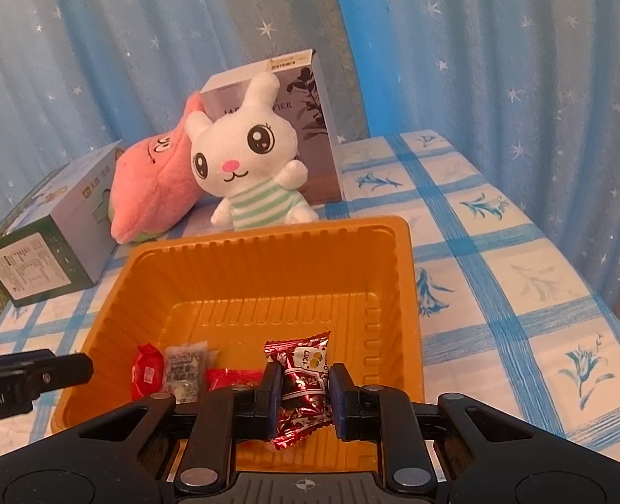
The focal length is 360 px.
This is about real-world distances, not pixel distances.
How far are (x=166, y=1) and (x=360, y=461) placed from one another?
0.741 metres

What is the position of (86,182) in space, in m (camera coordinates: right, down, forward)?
(-0.331, -0.111, 0.464)

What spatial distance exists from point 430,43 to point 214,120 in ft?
1.227

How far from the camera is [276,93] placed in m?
0.358

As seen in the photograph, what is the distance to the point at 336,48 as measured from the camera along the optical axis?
0.519 m

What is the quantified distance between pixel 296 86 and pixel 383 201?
173 mm

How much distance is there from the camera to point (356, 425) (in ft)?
0.292

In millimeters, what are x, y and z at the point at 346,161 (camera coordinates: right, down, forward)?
(56, -140, 549)

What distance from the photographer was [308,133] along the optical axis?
0.402 m

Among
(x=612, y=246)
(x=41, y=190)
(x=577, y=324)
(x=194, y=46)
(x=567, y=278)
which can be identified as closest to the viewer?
(x=577, y=324)

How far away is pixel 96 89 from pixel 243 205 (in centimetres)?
57.1

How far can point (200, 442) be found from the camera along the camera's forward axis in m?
0.064

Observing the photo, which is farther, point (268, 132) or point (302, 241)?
point (268, 132)

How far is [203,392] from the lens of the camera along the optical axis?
26.4cm

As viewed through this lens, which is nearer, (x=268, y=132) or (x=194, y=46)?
(x=268, y=132)

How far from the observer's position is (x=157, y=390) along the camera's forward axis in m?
0.268

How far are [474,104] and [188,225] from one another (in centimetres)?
50.0

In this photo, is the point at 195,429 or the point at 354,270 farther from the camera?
the point at 354,270

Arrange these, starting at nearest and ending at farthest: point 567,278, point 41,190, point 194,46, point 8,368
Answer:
point 8,368
point 567,278
point 41,190
point 194,46

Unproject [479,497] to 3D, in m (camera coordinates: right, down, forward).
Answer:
(0.028, 0.040, 0.045)

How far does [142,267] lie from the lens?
33.9 centimetres

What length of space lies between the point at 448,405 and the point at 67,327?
47.0 cm

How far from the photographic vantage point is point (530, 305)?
0.896ft
